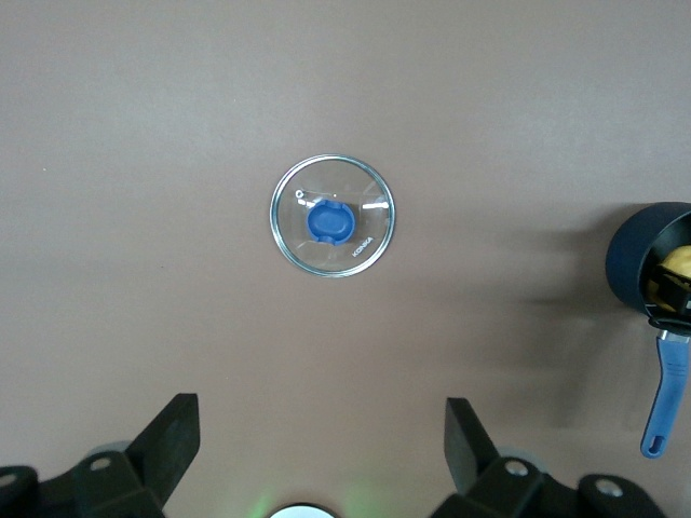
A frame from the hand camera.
Query: How far does the arm still need to advance before the fingertips are even with the lid @ (332, 204)?
Result: 37 cm
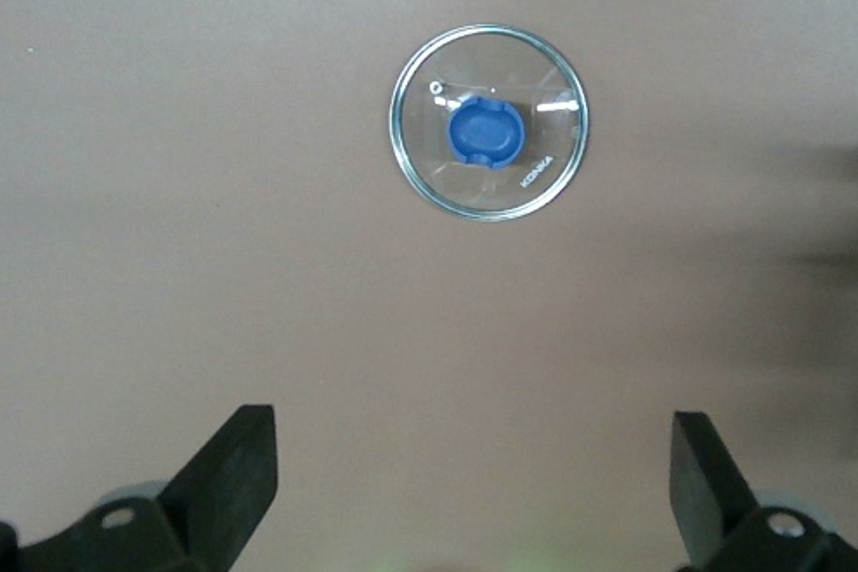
Query: How far does the arm still need to advance before the fingertips are even with the lid @ (489, 110)?
Result: 38 cm
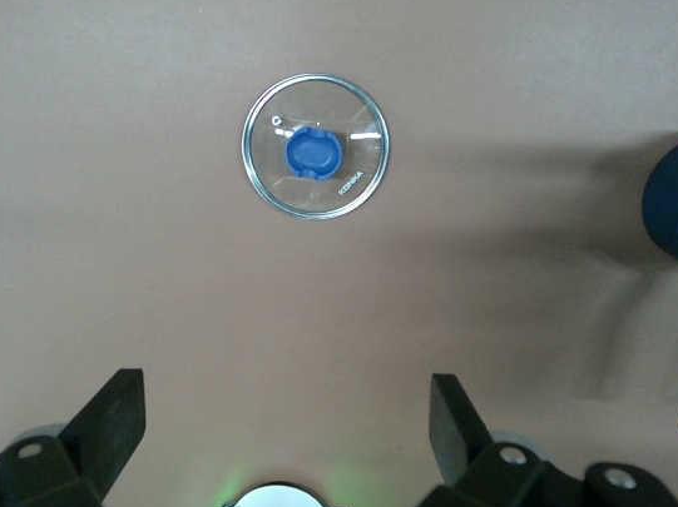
Query: How far does the arm still need to advance before the fingertips are even with the lid @ (316, 140)?
Result: 36 cm
